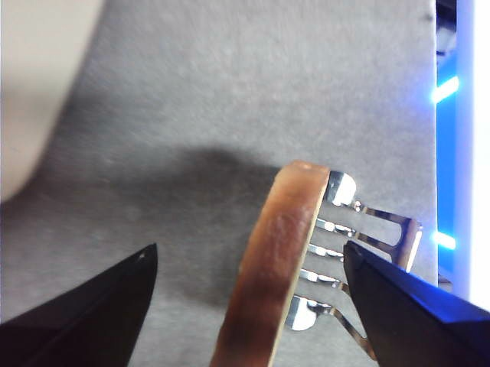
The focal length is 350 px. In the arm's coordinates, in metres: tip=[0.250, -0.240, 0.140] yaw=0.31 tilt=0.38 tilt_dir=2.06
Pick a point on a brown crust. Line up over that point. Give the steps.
Brown crust: pixel (268, 267)
Where the gripper would land: (256, 258)
Error right in the picture ≈ 0.005 m
Error up in the picture ≈ -0.004 m
Picture right, in the arm's axes = (cos(yaw), sin(yaw)) = (cos(0.31), sin(0.31)) = (0.952, 0.305)
Picture up, in the arm's axes = (-sin(yaw), cos(yaw)) = (-0.305, 0.952)
Move = error right × picture right + error up × picture up = 0.005 × (0.952, 0.305) + (-0.004) × (-0.305, 0.952) = (0.006, -0.002) m
Target = tip + move = (0.250, -0.240) + (0.006, -0.002) = (0.256, -0.242) m
Length of the move = √(0.006² + (-0.002)²) = 0.006 m
Lined up already (within 0.02 m)? 0.006 < 0.02, so yes
